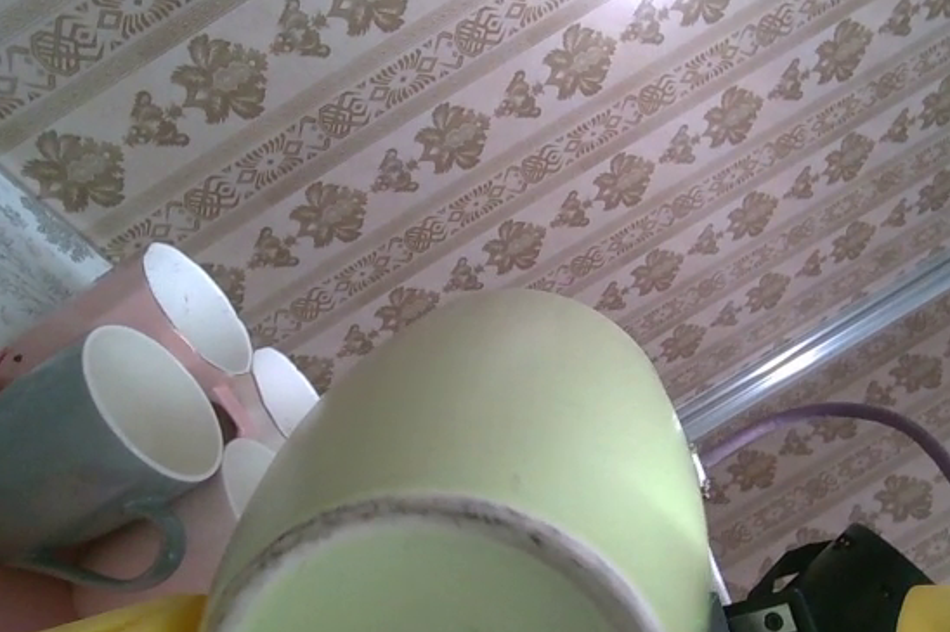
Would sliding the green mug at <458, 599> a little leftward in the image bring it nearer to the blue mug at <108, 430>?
yes

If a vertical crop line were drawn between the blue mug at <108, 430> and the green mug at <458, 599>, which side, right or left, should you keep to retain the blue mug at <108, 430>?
left

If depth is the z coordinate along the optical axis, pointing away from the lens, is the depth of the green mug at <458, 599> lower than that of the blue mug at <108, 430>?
yes

